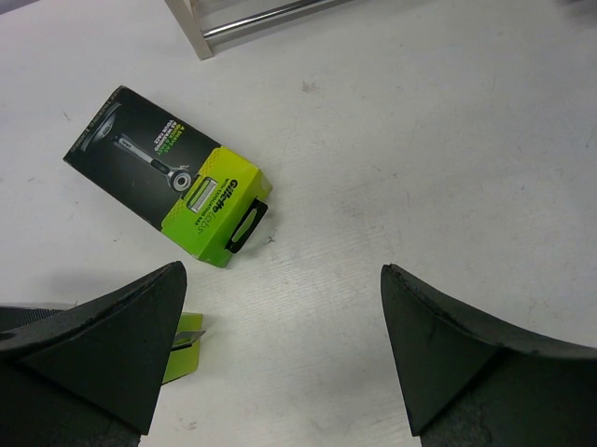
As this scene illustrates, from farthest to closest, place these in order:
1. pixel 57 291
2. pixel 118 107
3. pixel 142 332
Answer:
pixel 57 291, pixel 118 107, pixel 142 332

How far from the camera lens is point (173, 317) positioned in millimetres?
134

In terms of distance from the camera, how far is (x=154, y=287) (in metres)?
0.12

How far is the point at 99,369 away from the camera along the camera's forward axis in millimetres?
84

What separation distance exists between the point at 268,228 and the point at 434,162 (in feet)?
0.57

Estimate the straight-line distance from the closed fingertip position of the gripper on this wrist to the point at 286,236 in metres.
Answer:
0.21

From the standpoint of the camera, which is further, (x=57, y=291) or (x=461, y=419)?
(x=57, y=291)

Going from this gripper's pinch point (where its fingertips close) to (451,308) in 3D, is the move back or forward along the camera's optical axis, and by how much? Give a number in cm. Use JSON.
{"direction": "back", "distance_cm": 5.4}

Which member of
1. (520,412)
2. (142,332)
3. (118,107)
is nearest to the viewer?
(520,412)

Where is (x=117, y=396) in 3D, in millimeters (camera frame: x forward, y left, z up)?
(92, 46, -43)

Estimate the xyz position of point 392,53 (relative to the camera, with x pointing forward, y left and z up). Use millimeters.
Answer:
(387, -102, 185)

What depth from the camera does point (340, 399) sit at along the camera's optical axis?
321mm

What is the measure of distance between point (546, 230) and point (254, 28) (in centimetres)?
37.1

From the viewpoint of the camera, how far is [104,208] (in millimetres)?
402

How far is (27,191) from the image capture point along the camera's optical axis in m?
0.42

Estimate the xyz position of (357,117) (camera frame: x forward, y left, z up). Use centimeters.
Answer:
(37.7, -6.3, 11.3)

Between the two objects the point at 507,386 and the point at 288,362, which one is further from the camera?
the point at 288,362

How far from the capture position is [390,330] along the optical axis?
0.447 ft

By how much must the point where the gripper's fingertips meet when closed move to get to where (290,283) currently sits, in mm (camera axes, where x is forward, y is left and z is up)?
(202, 1, -36)

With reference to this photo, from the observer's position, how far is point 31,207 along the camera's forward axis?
418 millimetres

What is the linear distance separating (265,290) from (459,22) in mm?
343

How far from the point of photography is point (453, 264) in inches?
13.01

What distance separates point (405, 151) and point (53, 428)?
348 millimetres

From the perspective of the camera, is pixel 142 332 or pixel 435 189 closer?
pixel 142 332

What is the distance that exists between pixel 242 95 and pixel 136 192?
158mm

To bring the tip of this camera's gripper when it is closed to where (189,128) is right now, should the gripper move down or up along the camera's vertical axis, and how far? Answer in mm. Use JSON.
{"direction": "up", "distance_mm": 110}

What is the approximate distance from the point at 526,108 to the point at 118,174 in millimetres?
396
